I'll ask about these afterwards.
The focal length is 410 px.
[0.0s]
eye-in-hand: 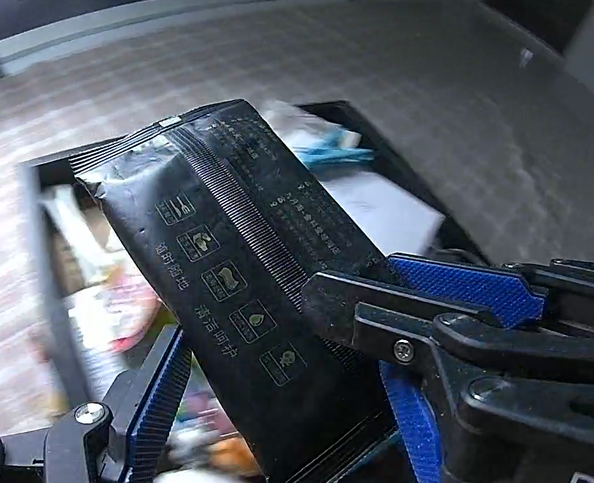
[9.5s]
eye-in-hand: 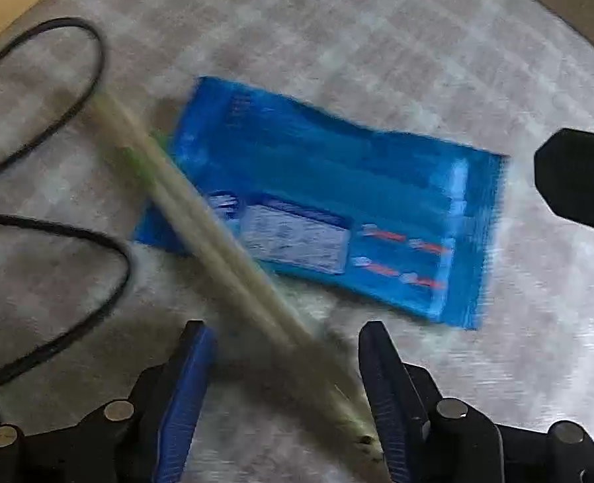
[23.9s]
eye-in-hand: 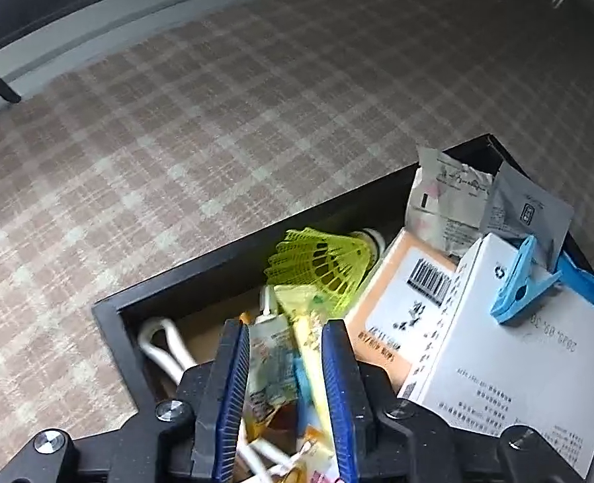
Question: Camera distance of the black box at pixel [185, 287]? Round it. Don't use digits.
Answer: twenty centimetres

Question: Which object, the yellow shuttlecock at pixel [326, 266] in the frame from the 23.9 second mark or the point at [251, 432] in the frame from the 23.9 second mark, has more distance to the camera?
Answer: the yellow shuttlecock at pixel [326, 266] in the frame from the 23.9 second mark

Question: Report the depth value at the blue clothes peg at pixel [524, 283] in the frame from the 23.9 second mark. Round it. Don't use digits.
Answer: eighteen centimetres

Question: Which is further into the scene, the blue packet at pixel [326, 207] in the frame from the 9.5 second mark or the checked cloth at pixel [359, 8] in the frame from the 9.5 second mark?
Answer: the checked cloth

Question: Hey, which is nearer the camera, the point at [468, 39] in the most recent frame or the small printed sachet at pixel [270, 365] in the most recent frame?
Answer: the small printed sachet at pixel [270, 365] in the most recent frame

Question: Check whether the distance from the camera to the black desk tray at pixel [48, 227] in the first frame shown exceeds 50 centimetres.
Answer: no

